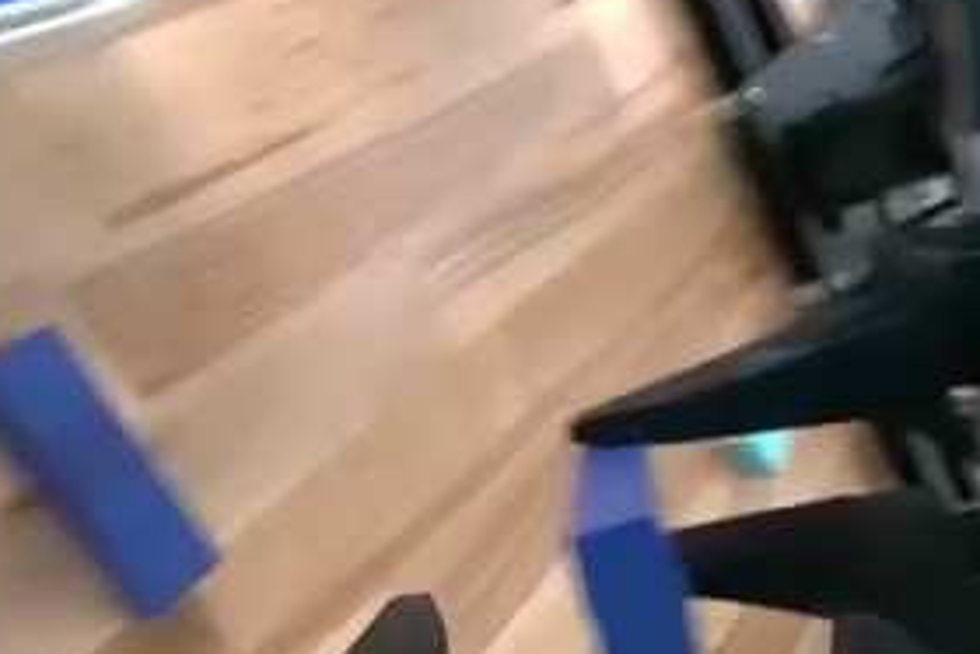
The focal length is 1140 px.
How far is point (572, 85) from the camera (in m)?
0.490
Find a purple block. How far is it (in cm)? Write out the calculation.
Position in the image: (621, 547)
Edges: (582, 580), (676, 553)
Span in pixels = sqrt((676 - 582)**2 + (580 - 553)**2) = 98 px
Actual span ~ 1.4 cm
Distance = focal length * actual span / span in pixels = 1140 * 1.4 / 98 = 16.3 cm
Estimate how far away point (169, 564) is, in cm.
29.6
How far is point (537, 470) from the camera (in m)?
0.434
